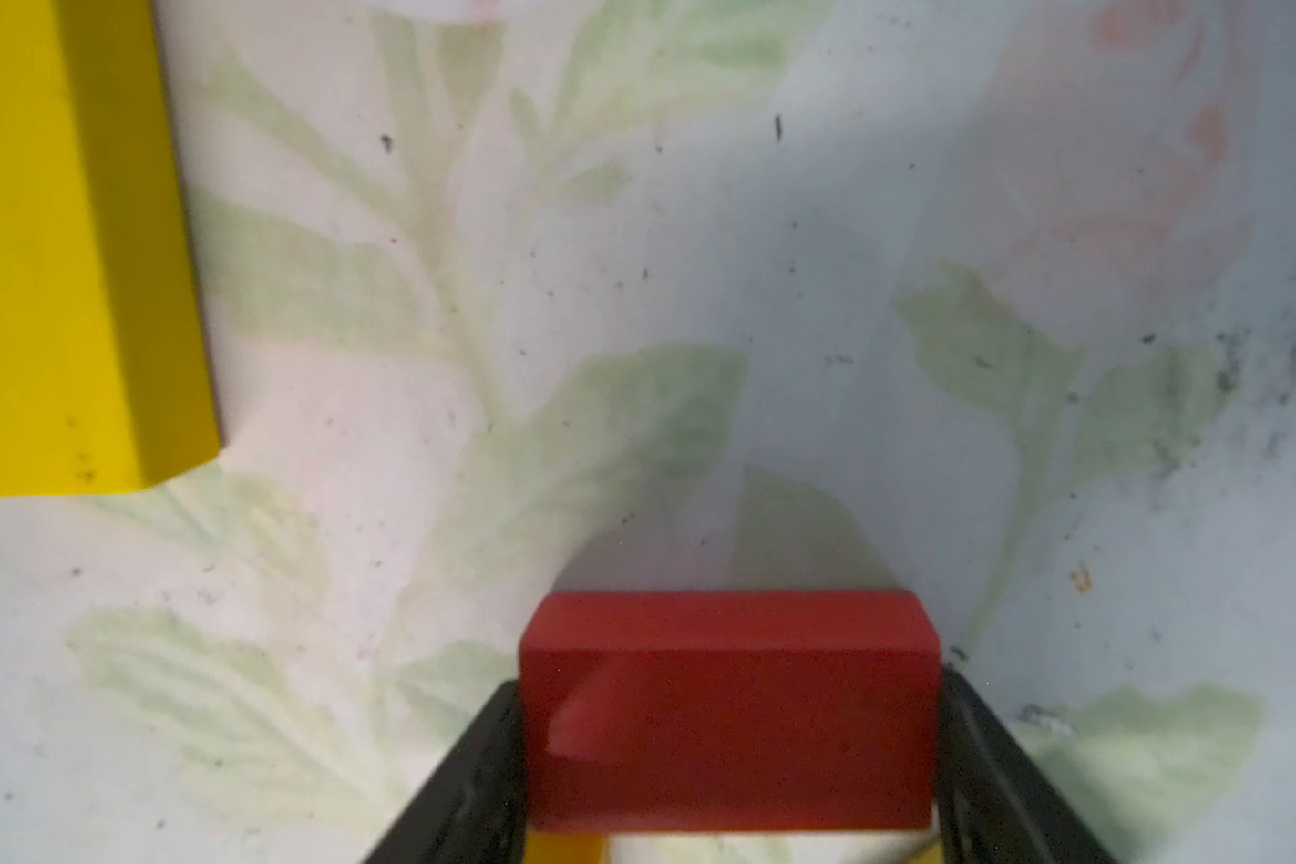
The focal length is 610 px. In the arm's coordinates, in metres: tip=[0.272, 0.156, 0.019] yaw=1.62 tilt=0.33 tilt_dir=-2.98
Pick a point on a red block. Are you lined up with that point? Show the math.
Red block: pixel (729, 739)
Where the gripper would land: (711, 694)
Gap right in the picture ≈ 0.003 m
Gap up in the picture ≈ 0.002 m
Picture right, in the arm's axes = (cos(yaw), sin(yaw)) = (cos(1.62), sin(1.62)) = (-0.049, 0.999)
Picture up, in the arm's axes = (-sin(yaw), cos(yaw)) = (-0.999, -0.049)
Move = gap right × picture right + gap up × picture up = 0.003 × (-0.049, 0.999) + 0.002 × (-0.999, -0.049) = (-0.002, 0.003) m
Goal = tip + move = (0.272, 0.156) + (-0.002, 0.003) = (0.270, 0.159) m
Length of the move = √((-0.002)² + 0.003²) = 0.004 m
Lined up (within 0.02 m)? 0.004 < 0.02, so yes
